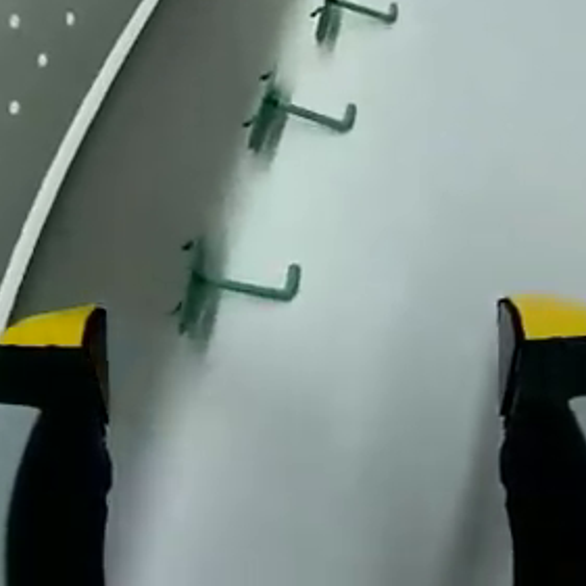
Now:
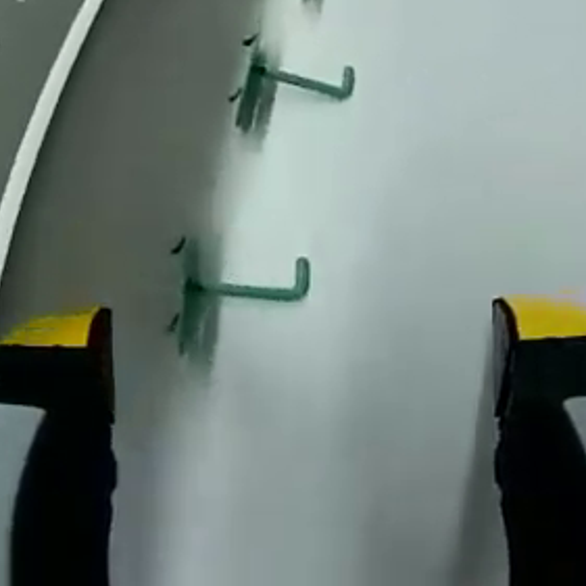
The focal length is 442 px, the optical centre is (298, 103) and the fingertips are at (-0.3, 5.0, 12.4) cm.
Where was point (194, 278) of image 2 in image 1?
[199, 271]
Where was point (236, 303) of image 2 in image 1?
[234, 297]
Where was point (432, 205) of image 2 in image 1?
[419, 229]
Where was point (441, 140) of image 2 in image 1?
[431, 173]
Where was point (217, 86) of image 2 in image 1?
[234, 113]
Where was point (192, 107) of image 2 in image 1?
[209, 130]
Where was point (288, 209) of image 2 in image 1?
[291, 225]
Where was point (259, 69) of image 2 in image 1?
[272, 101]
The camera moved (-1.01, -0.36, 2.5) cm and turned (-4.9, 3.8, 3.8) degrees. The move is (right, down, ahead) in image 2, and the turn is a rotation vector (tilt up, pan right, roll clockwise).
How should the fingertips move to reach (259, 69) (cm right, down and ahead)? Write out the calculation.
In image 1: (272, 101)
Lens distortion: small
Corrected for the turn = (272, 101) rotated by (4.9, -3.8, -3.8) degrees = (241, 66)
Parallax in x = 241 - 259 = -18 px
Pixels from centre = 241 - 298 = -57 px
Depth = (focal length × move right - pixels from centre × move ahead) / parallax = (442 × (-1.01) - (-57) × 2.5) / (-18) = (-446.42 - (-142.5)) / (-18) = -303.92 / (-18) = 16.9 cm
Right of the camera = (x - centre x) × depth / focal length = (259 - 298) × 16.9 / 442 = -1.5 cm
Down from the camera = (y - centre y) × depth / focal length = (69 - 103) × 16.9 / 442 = -1.3 cm
From the fingertips = (right, down, depth) - fingertips = (-1.5, -1.3, 16.9) - (-0.3, 5.0, 12.4) = (-1.2, -6.3, 4.5) cm
Between the fingers? no
